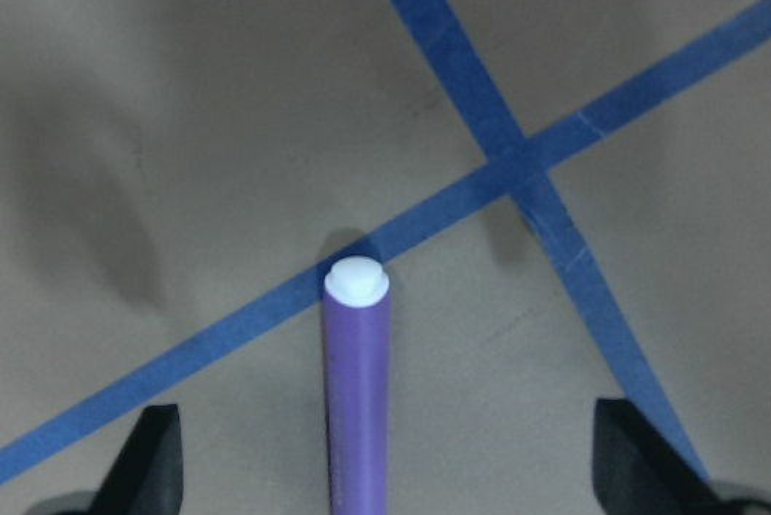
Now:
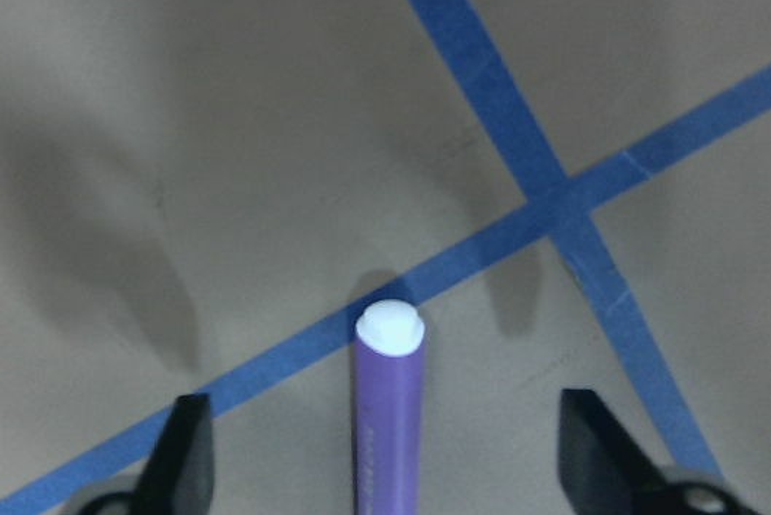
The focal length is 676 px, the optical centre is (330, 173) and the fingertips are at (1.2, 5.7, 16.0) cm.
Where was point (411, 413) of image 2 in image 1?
[378, 367]
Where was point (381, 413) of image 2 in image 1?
[350, 369]
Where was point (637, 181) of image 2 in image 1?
[592, 141]
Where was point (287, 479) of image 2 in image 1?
[265, 432]
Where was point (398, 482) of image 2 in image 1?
[367, 436]
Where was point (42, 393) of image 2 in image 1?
[30, 349]
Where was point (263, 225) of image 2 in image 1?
[236, 185]
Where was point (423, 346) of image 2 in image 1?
[390, 303]
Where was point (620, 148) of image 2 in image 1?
[574, 109]
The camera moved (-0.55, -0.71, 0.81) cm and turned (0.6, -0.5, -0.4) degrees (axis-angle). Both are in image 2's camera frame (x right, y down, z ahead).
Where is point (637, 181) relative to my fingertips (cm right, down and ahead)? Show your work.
Match in image 1: (592, 141)
Lens distortion: small
Without the rotation = (592, 141) rotated by (-0.6, 0.5, 0.4) degrees = (599, 150)
Disparity in x = 599 - 637 = -38 px
Pixels from centre = 599 - 330 = 269 px
Depth = (focal length * move right - pixels from centre * move ahead) / disparity = (676 * (-0.55) - 269 * 0.81) / (-38) = (-371.8 - 217.89) / (-38) = -589.69 / (-38) = 15.5 cm
Right of the camera = (x - centre x) * depth / focal length = (637 - 330) * 15.5 / 676 = 7.0 cm
Down from the camera = (y - centre y) * depth / focal length = (181 - 173) * 15.5 / 676 = 0.2 cm
From the fingertips = (right, down, depth) - fingertips = (7.0, 0.2, 15.5) - (1.2, 5.7, 16.0) = (5.8, -5.5, -0.5) cm
Between the fingers? no
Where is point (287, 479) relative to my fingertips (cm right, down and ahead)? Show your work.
Match in image 1: (265, 432)
Lens distortion: small
Without the rotation = (265, 432) rotated by (-0.6, 0.5, 0.4) degrees = (269, 439)
Disparity in y = 439 - 479 = -40 px
Pixels from centre = 439 - 173 = 266 px
Depth = (focal length * move down - pixels from centre * move ahead) / disparity = (676 * (-0.71) - 266 * 0.81) / (-40) = (-479.96 - 215.46) / (-40) = -695.42 / (-40) = 17.4 cm
Right of the camera = (x - centre x) * depth / focal length = (287 - 330) * 17.4 / 676 = -1.1 cm
Down from the camera = (y - centre y) * depth / focal length = (479 - 173) * 17.4 / 676 = 7.9 cm
From the fingertips = (right, down, depth) - fingertips = (-1.1, 7.9, 17.4) - (1.2, 5.7, 16.0) = (-2.3, 2.2, 1.4) cm
Between the fingers? no
